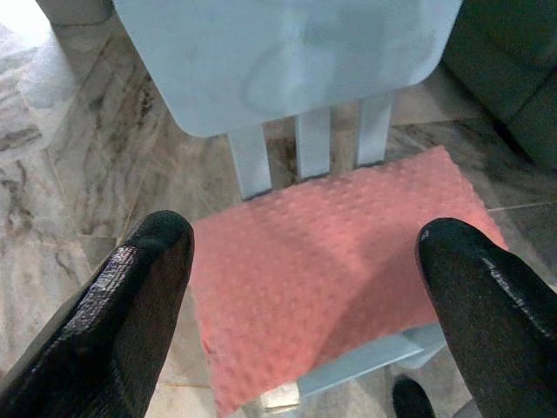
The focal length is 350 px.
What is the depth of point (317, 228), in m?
0.442
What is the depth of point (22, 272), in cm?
81.0
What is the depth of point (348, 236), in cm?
43.5
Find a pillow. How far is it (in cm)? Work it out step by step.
Position in the image: (338, 260)
Endpoints: (198, 324), (478, 198)
Span in pixels = sqrt((478 - 198)^2 + (324 - 198)^2) = 307 px
Real span: about 39.7 cm
Depth = focal length * real span / span in pixels = 350 * 39.7 / 307 = 45.3 cm
